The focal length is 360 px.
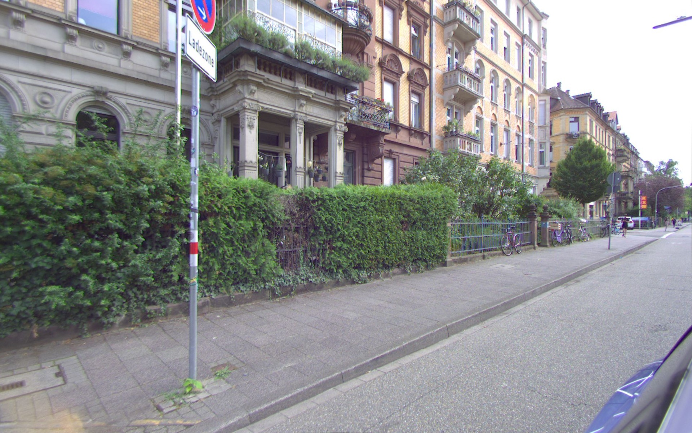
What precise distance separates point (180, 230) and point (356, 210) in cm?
354

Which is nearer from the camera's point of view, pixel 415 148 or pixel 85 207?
pixel 85 207

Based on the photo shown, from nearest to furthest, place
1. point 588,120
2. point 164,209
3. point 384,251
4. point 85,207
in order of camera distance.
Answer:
point 85,207 < point 164,209 < point 384,251 < point 588,120

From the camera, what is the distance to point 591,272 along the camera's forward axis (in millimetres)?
10231

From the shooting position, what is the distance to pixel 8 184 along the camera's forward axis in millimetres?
3658

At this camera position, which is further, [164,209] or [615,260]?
[615,260]

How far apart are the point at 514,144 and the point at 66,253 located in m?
31.1

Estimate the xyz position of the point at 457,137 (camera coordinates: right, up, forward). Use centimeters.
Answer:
(677, 420, 2081)

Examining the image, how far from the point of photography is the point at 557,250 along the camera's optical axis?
47.1 feet

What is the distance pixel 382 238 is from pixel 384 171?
997 centimetres

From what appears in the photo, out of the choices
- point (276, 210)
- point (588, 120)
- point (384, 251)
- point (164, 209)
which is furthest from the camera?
point (588, 120)

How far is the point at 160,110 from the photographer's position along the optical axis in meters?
4.88

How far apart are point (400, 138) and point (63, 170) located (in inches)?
629

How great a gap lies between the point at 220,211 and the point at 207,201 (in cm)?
28

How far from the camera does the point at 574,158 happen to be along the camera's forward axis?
36.2 meters

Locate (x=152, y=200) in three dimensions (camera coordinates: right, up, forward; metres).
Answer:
(-2.43, 0.15, 4.60)

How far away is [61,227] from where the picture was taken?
12.9ft

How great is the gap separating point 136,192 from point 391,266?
5.52 m

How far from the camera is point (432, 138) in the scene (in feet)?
67.1

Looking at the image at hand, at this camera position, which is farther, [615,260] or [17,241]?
[615,260]

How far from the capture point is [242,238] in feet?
18.5

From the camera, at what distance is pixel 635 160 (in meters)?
76.9

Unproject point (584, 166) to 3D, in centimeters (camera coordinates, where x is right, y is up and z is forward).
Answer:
(2322, 419, 3425)
